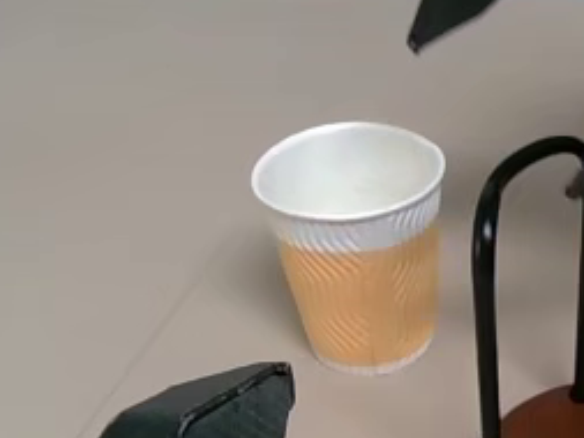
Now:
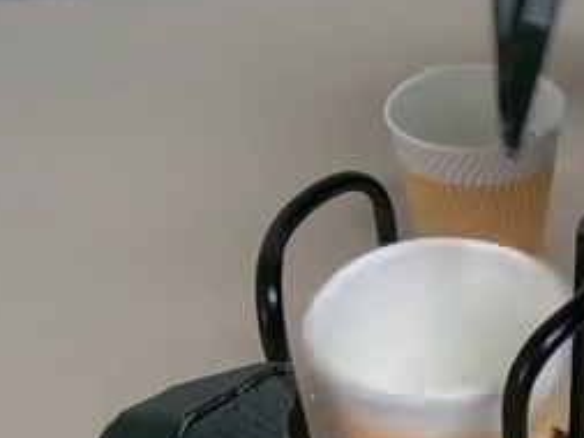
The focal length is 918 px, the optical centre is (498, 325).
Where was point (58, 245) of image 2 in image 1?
hidden
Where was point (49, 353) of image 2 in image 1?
[277, 283]
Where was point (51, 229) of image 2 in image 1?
hidden
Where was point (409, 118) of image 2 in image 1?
out of view
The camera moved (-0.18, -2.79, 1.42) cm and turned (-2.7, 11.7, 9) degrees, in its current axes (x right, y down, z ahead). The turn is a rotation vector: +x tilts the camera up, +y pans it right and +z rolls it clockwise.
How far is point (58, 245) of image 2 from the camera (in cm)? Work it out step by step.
Match in image 1: hidden, so can't triangulate
Depth: about 43.8 cm
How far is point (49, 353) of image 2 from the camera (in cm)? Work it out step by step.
Match in image 1: (277, 283)
Lens distortion: small
Without the rotation = (277, 283) rotated by (2.7, -11.7, -9) degrees = (57, 288)
Parallax in y = 288 - 353 = -65 px
Pixels from centre = 288 - 325 = -37 px
Depth = (focal length * move down - pixels from centre * move ahead) / parallax = (918 * (-2.79) - (-37) * 1.42) / (-65) = (-2561.22 - (-52.54)) / (-65) = -2508.68 / (-65) = 38.6 cm
